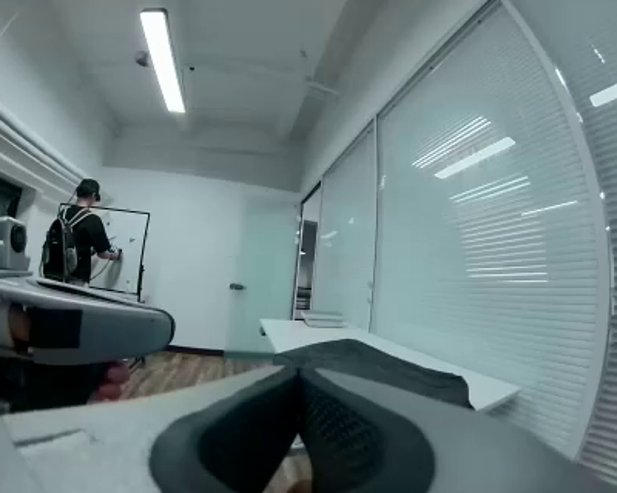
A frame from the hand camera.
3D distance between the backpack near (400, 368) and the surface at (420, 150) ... 1.08 m
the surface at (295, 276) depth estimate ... 3.32 m
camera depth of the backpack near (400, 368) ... 0.54 m
